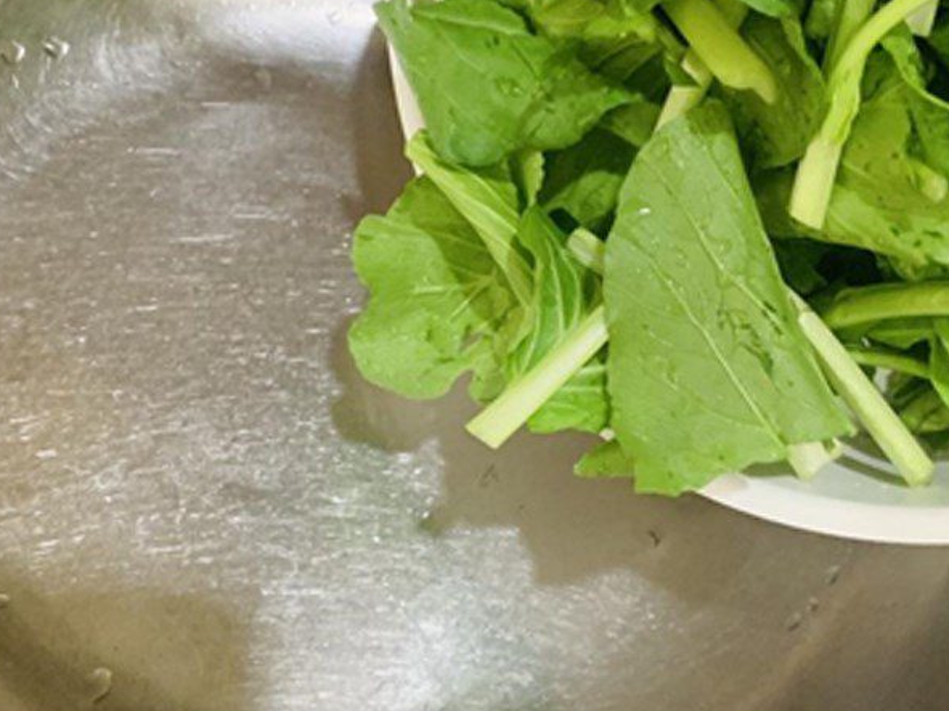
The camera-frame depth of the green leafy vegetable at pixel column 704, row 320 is 471 millimeters.
